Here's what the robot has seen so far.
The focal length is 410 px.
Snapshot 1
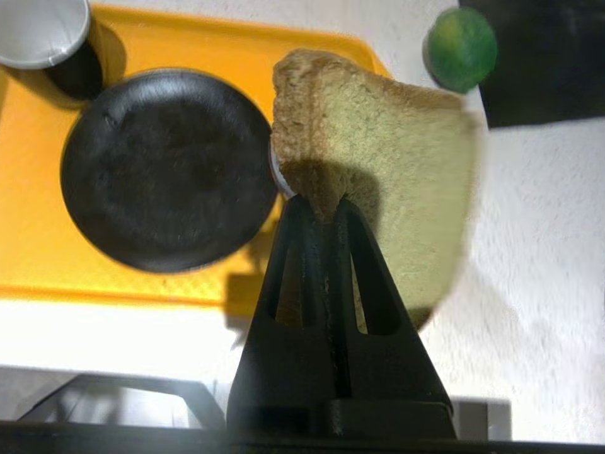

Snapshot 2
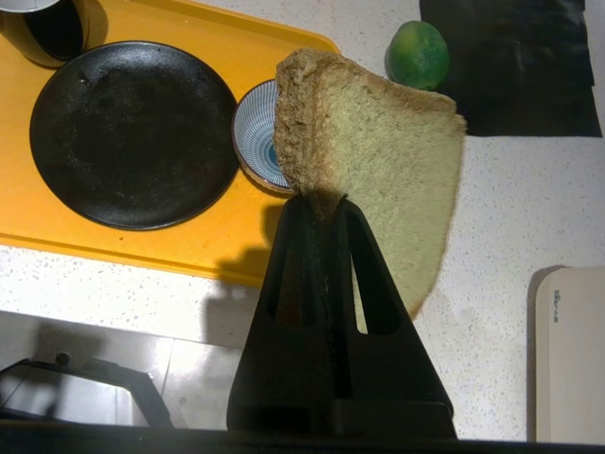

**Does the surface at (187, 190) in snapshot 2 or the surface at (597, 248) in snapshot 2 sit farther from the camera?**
surface at (597, 248) in snapshot 2

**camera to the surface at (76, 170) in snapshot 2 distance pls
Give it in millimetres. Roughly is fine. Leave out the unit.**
369

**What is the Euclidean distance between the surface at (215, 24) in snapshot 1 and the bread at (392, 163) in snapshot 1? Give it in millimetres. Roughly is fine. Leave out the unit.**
350

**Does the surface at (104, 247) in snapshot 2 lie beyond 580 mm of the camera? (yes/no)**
No.

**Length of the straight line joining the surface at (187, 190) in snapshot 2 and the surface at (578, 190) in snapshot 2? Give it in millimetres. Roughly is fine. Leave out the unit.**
458

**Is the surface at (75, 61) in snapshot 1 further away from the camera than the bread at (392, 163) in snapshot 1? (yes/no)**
Yes.

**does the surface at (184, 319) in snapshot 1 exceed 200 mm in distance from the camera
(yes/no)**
Yes.

